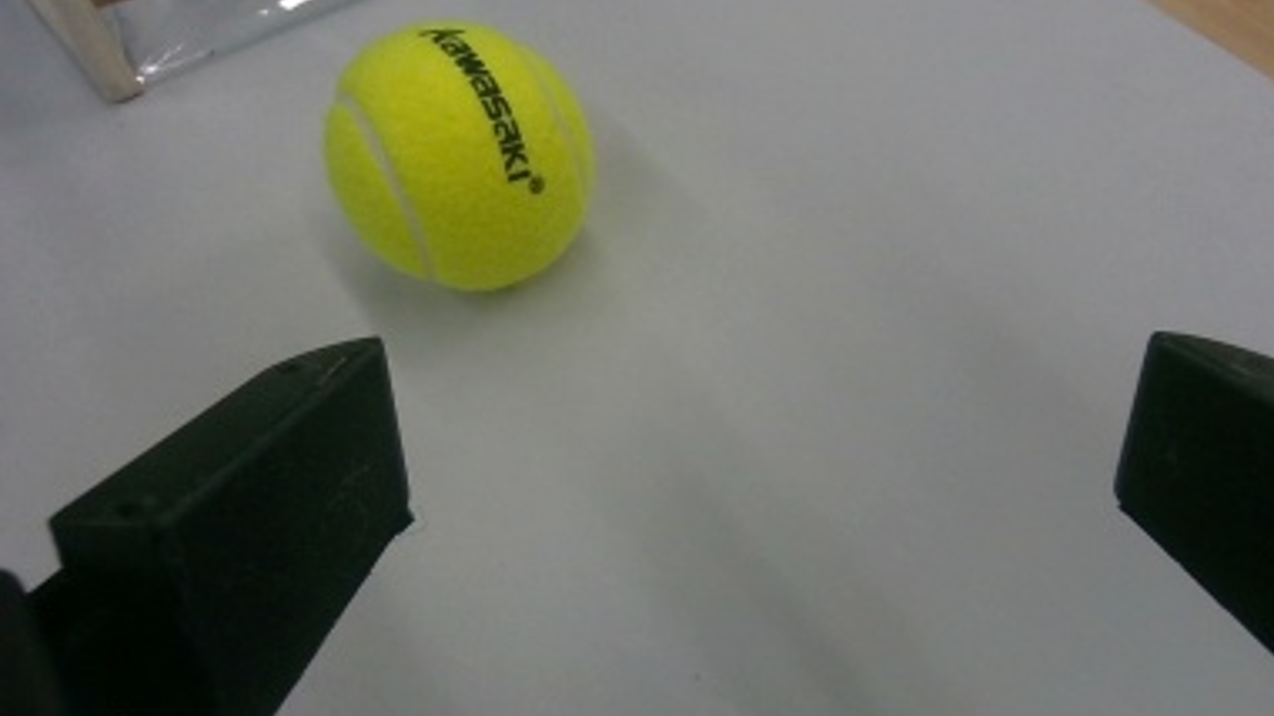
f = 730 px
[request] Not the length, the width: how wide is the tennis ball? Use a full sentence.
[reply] The width across the tennis ball works out to 6.2 centimetres.
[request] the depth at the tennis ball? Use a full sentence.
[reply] From the lens, the tennis ball is about 16.2 centimetres away.
